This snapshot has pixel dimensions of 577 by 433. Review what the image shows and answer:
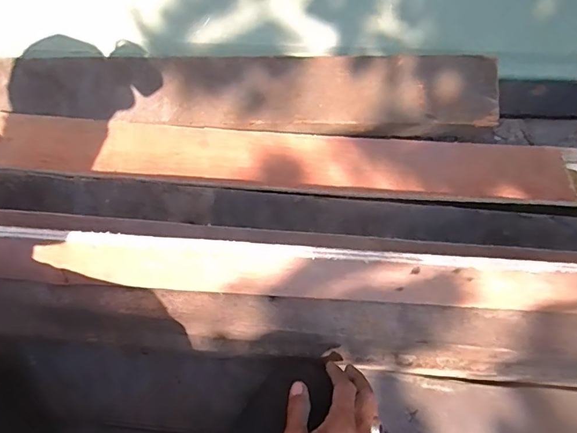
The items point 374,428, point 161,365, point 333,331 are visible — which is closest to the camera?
point 374,428

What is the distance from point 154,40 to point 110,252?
53.2 centimetres

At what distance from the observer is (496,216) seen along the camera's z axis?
0.687 meters

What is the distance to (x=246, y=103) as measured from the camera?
0.770m

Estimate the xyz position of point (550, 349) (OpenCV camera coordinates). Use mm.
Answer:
(298, 152, 529)

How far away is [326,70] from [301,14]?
0.514 feet

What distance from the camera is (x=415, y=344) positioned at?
1.752 feet

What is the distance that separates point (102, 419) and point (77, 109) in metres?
0.518

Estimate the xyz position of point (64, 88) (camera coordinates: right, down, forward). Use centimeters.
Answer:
(-39.3, -22.4, 78.8)

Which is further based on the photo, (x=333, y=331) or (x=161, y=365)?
(x=161, y=365)

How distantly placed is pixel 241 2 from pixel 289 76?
0.618ft

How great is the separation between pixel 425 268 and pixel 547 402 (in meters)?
0.309

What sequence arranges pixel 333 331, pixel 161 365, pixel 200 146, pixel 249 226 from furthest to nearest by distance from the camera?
1. pixel 200 146
2. pixel 249 226
3. pixel 161 365
4. pixel 333 331

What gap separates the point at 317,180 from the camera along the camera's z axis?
29.23 inches

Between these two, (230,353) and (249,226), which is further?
(249,226)

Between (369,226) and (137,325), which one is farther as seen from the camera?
(369,226)

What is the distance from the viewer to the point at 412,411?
59.5cm

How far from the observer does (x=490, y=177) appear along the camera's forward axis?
751mm

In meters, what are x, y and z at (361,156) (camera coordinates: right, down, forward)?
(0.125, -0.102, 0.777)

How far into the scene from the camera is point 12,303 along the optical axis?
0.526m

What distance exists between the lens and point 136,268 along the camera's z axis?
19.42 inches

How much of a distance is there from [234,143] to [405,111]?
0.947 feet

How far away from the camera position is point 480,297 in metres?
0.530
